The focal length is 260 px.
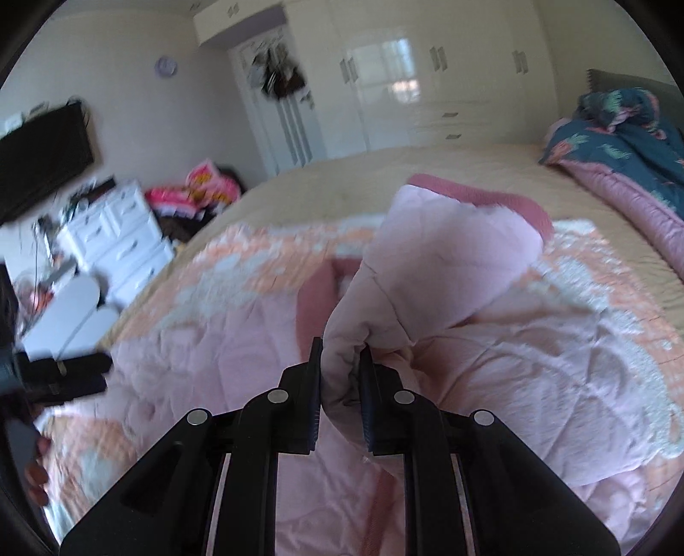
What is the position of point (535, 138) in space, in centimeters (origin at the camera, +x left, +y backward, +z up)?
(-180.9, -166.1, 132.6)

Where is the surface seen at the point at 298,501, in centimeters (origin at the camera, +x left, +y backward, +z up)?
(3.4, -15.2, -17.6)

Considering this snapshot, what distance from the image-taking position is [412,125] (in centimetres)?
195.6

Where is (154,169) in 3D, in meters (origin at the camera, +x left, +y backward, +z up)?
(1.411, -1.490, 0.849)

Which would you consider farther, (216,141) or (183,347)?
(216,141)

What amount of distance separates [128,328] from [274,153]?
3011 mm

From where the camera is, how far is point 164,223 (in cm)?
129.1

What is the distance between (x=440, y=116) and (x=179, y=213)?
2178 millimetres

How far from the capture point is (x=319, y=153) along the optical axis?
275.3cm

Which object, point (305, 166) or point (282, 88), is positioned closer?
point (305, 166)

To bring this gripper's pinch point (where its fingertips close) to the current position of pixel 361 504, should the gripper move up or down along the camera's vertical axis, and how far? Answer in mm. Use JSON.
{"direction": "down", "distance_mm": 132}

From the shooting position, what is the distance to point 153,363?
295 millimetres

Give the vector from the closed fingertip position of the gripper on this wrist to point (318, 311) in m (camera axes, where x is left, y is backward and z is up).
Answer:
(0.027, -0.182, 0.000)

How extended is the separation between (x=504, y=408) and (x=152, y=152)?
2.293 m

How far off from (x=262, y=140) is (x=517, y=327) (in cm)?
334.5

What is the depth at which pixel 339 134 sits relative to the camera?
2142mm

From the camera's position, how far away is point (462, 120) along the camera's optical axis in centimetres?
180.5

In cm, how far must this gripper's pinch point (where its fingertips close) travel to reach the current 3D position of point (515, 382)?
16.5

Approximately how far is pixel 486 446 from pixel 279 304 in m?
0.324

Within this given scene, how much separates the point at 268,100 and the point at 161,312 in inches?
117.10

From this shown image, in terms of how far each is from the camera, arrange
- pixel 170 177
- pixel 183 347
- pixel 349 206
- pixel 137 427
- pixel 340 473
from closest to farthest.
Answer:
pixel 340 473
pixel 137 427
pixel 183 347
pixel 349 206
pixel 170 177

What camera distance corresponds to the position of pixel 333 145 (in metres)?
2.222

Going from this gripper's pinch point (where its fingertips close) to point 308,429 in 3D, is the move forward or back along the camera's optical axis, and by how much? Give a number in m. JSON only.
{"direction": "back", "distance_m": 0.064}

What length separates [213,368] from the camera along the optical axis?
0.281m

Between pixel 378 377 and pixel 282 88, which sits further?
pixel 282 88

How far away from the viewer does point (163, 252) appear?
128.7cm

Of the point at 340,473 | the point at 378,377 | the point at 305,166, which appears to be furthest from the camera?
the point at 305,166
